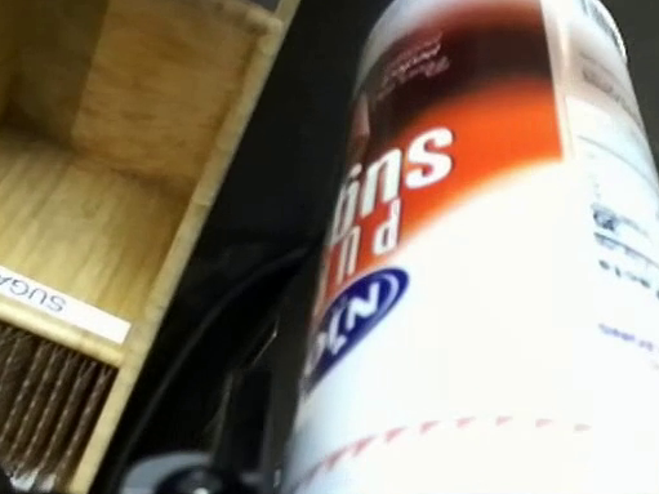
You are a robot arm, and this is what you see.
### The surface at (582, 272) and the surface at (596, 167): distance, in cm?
approximately 3.7 centimeters

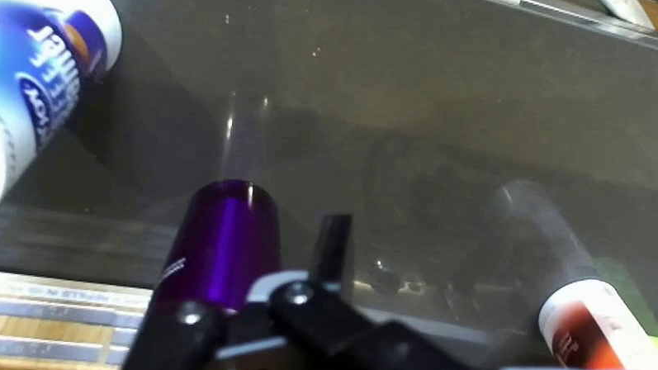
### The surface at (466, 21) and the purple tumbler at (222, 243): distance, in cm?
approximately 21.6 centimeters

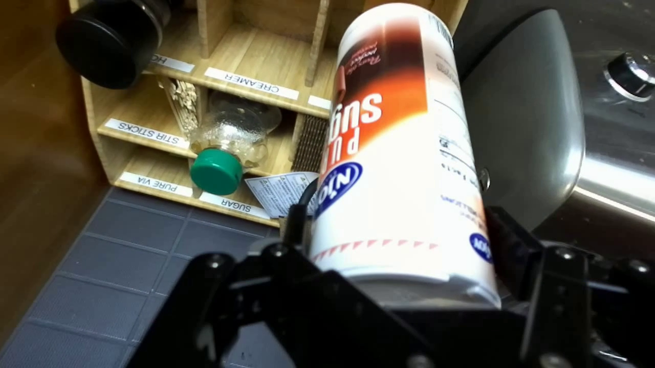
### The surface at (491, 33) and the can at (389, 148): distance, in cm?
approximately 27.5 centimeters

